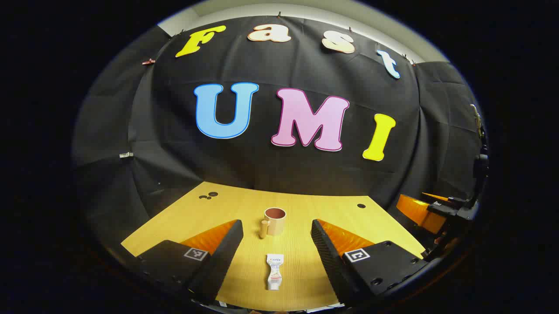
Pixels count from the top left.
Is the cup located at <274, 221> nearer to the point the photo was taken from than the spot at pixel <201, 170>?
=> yes
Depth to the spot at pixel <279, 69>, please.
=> 51.1 cm
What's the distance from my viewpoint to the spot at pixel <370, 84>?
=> 49.1 cm
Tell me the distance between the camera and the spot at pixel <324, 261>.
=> 8.6 cm
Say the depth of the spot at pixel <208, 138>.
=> 64.0 cm
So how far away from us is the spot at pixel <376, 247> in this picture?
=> 6.6 cm
